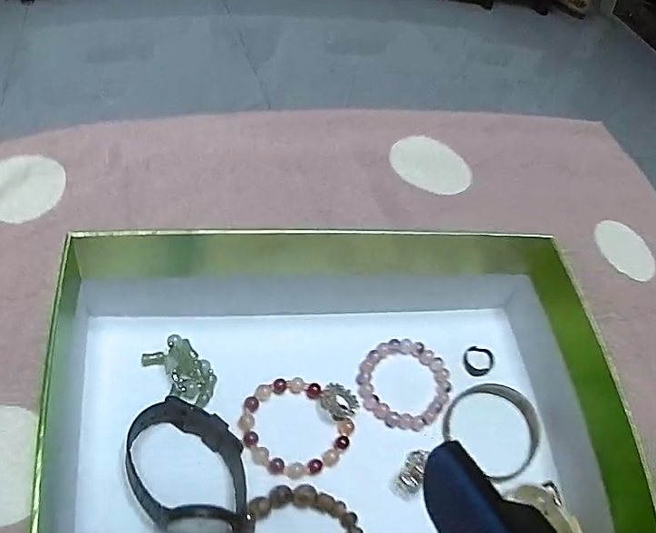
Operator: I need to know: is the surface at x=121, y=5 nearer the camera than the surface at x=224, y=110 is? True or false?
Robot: false
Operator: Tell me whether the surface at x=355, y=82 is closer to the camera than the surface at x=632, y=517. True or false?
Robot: false
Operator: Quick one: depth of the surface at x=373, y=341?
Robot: approximately 33.1 centimetres
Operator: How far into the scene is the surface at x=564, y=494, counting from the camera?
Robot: approximately 28.7 centimetres
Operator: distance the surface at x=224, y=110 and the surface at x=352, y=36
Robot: approximately 57.0 centimetres
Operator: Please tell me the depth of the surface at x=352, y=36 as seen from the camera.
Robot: approximately 154.7 centimetres
